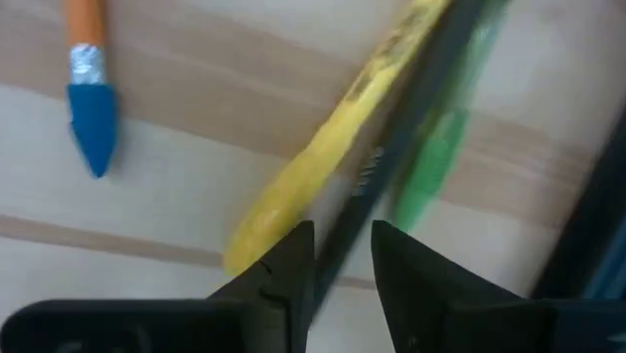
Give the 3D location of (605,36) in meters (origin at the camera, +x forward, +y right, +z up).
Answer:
(0.122, 0.111, 0.053)

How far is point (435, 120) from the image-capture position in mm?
111

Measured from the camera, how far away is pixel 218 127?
0.10 metres

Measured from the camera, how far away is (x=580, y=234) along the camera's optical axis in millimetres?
141

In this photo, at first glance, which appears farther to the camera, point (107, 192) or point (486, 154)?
point (486, 154)

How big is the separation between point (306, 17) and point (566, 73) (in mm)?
103

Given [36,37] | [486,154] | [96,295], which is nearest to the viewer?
[36,37]

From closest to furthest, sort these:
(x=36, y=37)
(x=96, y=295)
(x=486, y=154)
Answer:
(x=36, y=37) → (x=96, y=295) → (x=486, y=154)

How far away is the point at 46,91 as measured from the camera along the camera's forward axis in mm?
85

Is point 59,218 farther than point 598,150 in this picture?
No

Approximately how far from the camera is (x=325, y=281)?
0.12m

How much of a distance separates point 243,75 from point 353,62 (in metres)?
0.03

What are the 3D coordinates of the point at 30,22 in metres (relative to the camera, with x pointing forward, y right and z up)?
(0.080, -0.070, 0.038)

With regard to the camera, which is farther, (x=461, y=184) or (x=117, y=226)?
(x=461, y=184)

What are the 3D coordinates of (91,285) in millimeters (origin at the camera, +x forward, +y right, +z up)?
(102, -70, -35)

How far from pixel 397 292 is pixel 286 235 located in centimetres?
3.4

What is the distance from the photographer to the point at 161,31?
8.7 cm

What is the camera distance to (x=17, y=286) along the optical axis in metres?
0.10

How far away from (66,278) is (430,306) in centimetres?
10.6

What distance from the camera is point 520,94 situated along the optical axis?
4.72 inches

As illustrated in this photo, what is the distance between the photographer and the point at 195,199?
102 mm

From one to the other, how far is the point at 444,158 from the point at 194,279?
97 mm

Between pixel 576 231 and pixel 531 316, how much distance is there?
0.14 m
